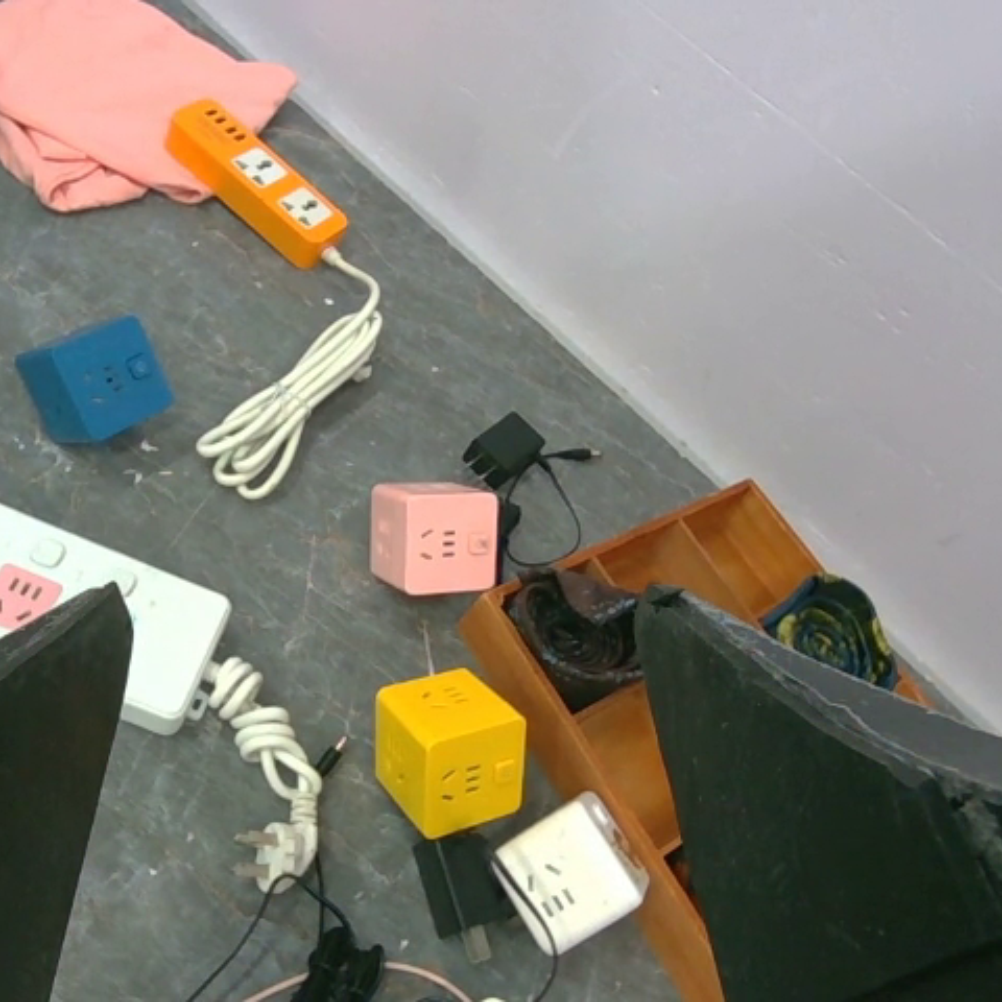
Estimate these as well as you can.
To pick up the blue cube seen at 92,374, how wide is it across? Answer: 7.5 cm
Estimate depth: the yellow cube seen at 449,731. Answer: 44.7 cm
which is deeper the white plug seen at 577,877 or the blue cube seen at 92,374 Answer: The blue cube
